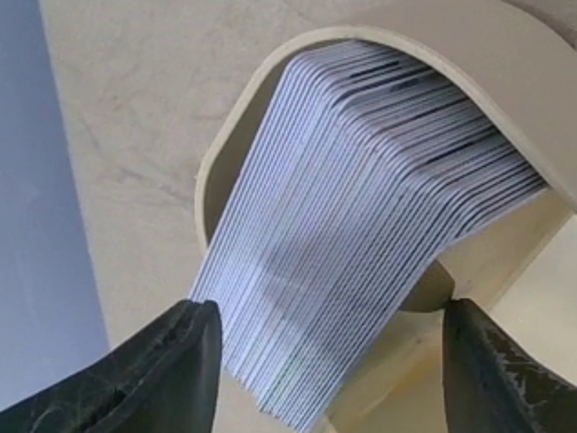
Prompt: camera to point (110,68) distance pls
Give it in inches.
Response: Close to 10.6 inches.

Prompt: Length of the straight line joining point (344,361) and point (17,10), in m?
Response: They're about 0.245 meters apart.

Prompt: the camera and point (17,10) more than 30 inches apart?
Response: No

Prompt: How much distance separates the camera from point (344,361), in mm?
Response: That's 148 millimeters.

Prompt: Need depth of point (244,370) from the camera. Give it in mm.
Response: Its depth is about 170 millimeters.

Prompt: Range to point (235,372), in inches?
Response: Maybe 6.8 inches.

